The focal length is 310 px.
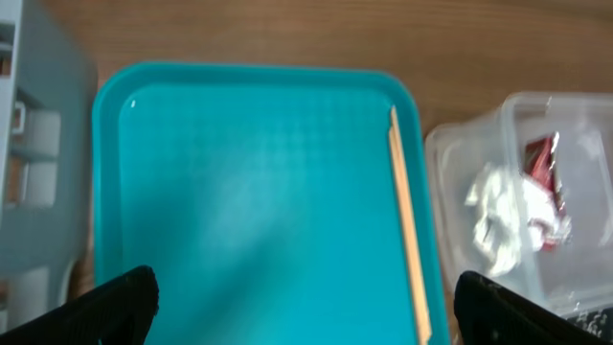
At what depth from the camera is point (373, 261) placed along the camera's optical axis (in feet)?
1.027

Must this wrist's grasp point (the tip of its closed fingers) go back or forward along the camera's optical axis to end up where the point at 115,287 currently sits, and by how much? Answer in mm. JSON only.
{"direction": "back", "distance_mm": 19}

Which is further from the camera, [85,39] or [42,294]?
[85,39]

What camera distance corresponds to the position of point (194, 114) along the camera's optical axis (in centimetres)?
27.6

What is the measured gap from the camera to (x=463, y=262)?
343 mm

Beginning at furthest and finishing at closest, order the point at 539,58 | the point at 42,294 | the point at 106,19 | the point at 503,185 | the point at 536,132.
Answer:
the point at 539,58, the point at 536,132, the point at 503,185, the point at 106,19, the point at 42,294

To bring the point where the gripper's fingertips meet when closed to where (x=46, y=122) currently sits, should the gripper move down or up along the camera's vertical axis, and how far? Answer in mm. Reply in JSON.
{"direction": "up", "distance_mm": 66}

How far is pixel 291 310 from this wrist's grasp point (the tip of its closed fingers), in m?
0.205

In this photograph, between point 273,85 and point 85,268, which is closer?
point 85,268

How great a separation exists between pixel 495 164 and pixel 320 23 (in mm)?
255

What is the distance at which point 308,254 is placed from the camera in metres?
0.292

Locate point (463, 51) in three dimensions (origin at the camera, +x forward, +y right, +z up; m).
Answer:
(0.399, 0.201, 0.158)

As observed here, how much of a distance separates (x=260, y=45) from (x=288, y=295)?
241 millimetres

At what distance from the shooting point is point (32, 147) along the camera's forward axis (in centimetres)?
17.9

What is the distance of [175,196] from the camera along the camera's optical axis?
0.262m

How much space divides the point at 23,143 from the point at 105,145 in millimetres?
67

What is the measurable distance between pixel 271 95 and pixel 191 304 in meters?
0.199

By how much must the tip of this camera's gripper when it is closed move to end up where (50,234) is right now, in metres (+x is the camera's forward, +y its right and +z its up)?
(0.093, -0.156, -0.003)

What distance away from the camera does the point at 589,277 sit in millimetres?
402

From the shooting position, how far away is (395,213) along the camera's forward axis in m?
0.329

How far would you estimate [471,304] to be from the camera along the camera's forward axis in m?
0.086

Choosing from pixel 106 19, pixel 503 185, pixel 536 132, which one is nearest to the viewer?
pixel 106 19

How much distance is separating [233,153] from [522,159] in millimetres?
346

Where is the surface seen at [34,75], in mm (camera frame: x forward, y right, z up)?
(172, -153, 55)

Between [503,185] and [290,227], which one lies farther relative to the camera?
[503,185]

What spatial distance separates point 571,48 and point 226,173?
0.551m

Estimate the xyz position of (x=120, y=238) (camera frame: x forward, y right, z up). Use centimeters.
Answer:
(24.4, -14.8, -5.1)
